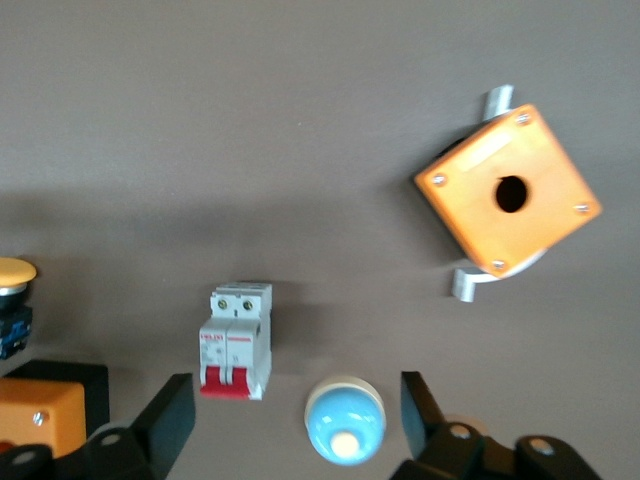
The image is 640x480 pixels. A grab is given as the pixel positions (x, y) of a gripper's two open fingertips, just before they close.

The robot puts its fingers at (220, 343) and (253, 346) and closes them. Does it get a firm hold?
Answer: No

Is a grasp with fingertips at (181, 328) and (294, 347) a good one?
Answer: Yes

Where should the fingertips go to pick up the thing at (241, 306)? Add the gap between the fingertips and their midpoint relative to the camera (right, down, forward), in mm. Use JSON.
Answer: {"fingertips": [[196, 343], [277, 346]], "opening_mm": 58, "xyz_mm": [-60, 73, 273]}

